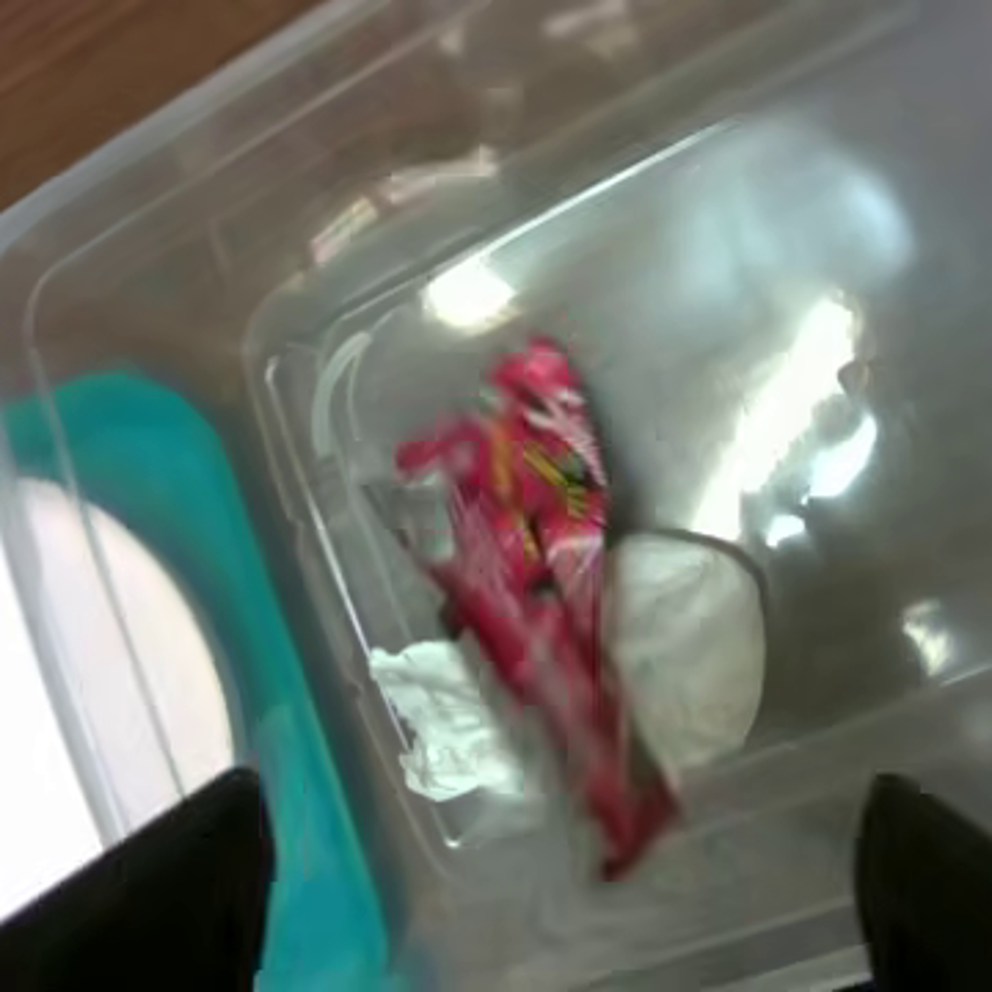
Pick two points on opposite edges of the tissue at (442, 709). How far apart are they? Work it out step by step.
Physical size ≈ 4.1 cm
Edges: (421, 643), (469, 793)
Size in the image = sqrt((469 - 421)^2 + (793 - 643)^2) = 157 px
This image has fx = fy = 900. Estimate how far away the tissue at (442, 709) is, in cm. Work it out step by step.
Depth = focal length * physical size / size in the image = 900 * 4.1 / 157 = 23.5 cm
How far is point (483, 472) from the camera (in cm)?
25.0
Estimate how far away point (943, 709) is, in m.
0.23
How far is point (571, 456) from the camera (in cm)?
24.5
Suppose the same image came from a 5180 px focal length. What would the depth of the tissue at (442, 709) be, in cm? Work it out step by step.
Depth = focal length * physical size / size in the image = 5180 * 4.1 / 157 = 135.3 cm
